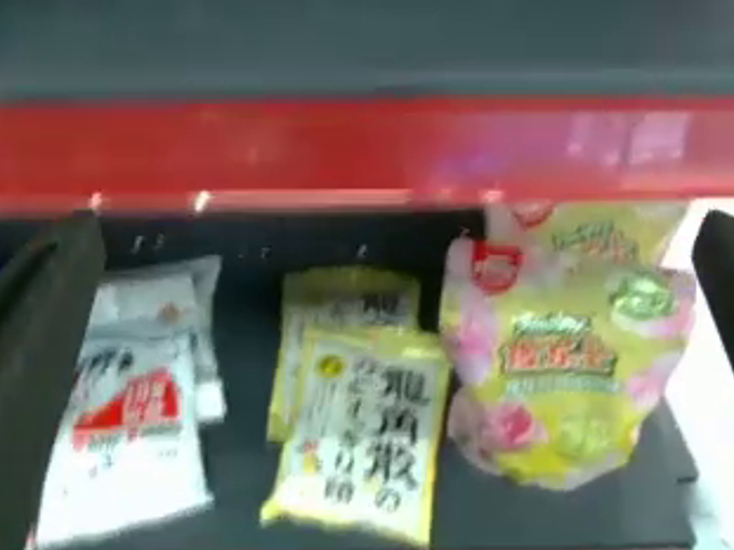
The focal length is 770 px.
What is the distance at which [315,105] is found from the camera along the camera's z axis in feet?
0.900

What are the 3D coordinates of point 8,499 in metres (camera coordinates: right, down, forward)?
(-0.041, 0.026, 0.089)

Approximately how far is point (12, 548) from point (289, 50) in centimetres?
24.0

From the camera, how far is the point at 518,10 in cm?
32.2

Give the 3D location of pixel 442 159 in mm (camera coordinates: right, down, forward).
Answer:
(28, -42, 286)

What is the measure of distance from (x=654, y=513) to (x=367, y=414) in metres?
0.239

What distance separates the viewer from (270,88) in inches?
10.81

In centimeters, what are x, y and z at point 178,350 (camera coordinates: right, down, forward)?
(-16.1, 6.5, 66.5)

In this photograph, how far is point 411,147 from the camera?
0.928 feet

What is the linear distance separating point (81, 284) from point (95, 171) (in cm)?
17.9

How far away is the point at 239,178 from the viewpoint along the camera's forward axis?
0.926ft

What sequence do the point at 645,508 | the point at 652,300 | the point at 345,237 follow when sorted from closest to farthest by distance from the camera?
the point at 652,300, the point at 645,508, the point at 345,237

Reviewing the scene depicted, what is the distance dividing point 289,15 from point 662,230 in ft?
1.195

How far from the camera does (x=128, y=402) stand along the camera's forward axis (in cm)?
63.4

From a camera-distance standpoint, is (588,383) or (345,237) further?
(345,237)

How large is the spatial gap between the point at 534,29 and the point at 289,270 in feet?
1.624

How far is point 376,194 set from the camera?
289 mm

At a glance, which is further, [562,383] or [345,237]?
[345,237]

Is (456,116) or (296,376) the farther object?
(296,376)

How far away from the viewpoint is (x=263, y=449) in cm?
64.5

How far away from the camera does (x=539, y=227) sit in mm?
564

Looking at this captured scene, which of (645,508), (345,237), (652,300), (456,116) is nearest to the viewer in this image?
(456,116)

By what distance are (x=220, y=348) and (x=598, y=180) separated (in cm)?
48.4
